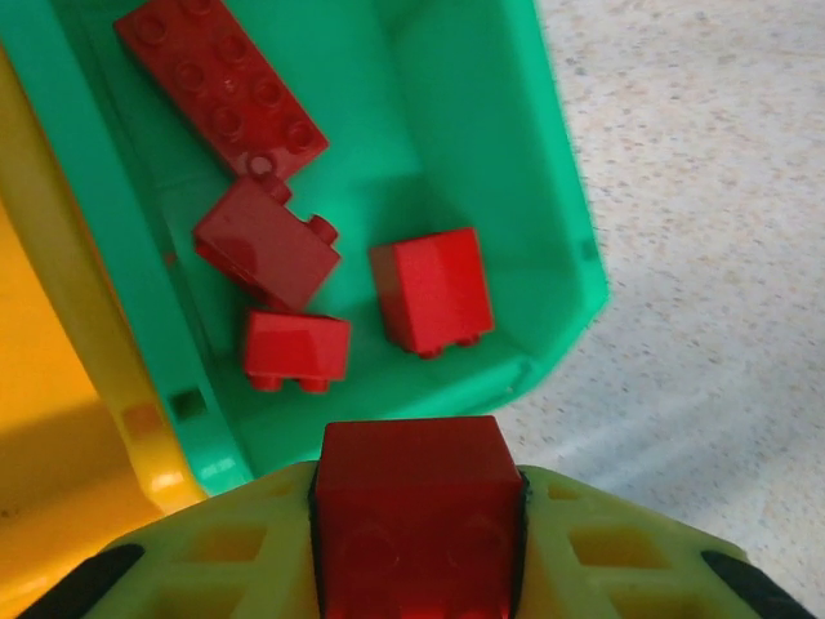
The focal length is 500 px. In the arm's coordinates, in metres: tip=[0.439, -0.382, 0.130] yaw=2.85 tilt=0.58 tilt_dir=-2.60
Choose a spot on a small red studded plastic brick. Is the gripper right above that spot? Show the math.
Small red studded plastic brick: pixel (415, 510)
Where the gripper would land: (419, 493)
Error right in the picture: about -0.008 m
Error up in the picture: about 0.006 m (measured parallel to the ground, though from here the point appears below the landing spot)
Picture right, in the arm's axes = (cos(yaw), sin(yaw)) = (cos(2.85), sin(2.85)) = (-0.958, 0.287)
Picture up, in the arm's axes = (-sin(yaw), cos(yaw)) = (-0.287, -0.958)
Move = error right * picture right + error up * picture up = -0.008 * (-0.958, 0.287) + 0.006 * (-0.287, -0.958) = (0.006, -0.008) m
New position = tip + move = (0.439, -0.382) + (0.006, -0.008) = (0.445, -0.390) m
Length of the move = sqrt(0.006^2 + (-0.008)^2) = 0.010 m
Lined up (within 0.02 m)? 0.010 < 0.02, so yes
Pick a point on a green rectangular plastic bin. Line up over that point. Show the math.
Green rectangular plastic bin: pixel (567, 232)
Where the gripper would land: (419, 493)
Error right in the picture: about 0.060 m
Error up in the picture: about 0.053 m
Picture right, in the arm's axes = (cos(yaw), sin(yaw)) = (cos(2.85), sin(2.85)) = (-0.958, 0.287)
Picture up, in the arm's axes = (-sin(yaw), cos(yaw)) = (-0.287, -0.958)
Move = error right * picture right + error up * picture up = 0.060 * (-0.958, 0.287) + 0.053 * (-0.287, -0.958) = (-0.073, -0.034) m
New position = tip + move = (0.439, -0.382) + (-0.073, -0.034) = (0.366, -0.416) m
Length of the move = sqrt((-0.073)^2 + (-0.034)^2) = 0.081 m
Lined up before moving (within 0.02 m)? 0.081 >= 0.02, so no
